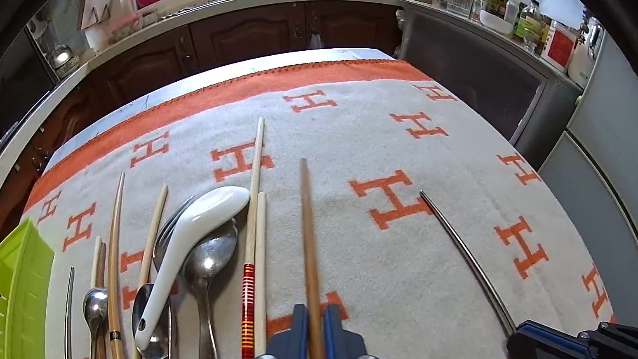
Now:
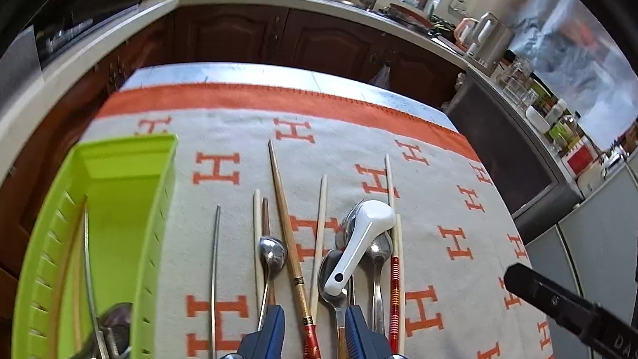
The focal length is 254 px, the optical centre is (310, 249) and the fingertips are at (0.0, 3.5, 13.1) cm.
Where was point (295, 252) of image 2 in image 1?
[118, 299]
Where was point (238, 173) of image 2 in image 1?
[91, 224]
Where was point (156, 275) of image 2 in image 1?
[40, 349]
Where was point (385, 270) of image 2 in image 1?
[234, 289]
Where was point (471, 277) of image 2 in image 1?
[432, 249]
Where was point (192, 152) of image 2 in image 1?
[66, 219]
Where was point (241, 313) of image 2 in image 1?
out of view
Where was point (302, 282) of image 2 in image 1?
[117, 336]
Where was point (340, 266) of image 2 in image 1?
[146, 308]
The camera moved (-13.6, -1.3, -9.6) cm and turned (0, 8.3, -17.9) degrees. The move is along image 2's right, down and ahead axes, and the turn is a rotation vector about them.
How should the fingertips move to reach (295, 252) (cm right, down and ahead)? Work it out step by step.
Same point in image 1: (118, 299)
Lens distortion: too large to triangulate
Estimated depth ≈ 20.4 cm
Right of the camera = (x − centre x) × depth ÷ focal length = (295 − 310) × 20.4 ÷ 254 = -1.2 cm
Down from the camera = (y − centre y) × depth ÷ focal length = (252 − 249) × 20.4 ÷ 254 = 0.2 cm
From the fingertips = (right, down, depth) − fingertips = (-1.2, 0.2, 20.4) − (0.0, 3.5, 13.1) = (-1.2, -3.3, 7.3) cm
Would closing now pinch that exact spot? no
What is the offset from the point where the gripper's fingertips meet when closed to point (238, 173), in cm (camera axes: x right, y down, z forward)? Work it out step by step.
Same point in image 1: (91, 224)
Lens distortion: too large to triangulate
Estimated depth ≈ 23.3 cm
Right of the camera ≈ -7.1 cm
Down from the camera ≈ -7.5 cm
From the fingertips = (right, down, depth) − fingertips = (-7.1, -7.5, 23.3) − (0.0, 3.5, 13.1) = (-7.1, -11.0, 10.2) cm
Would closing now pinch that exact spot? no
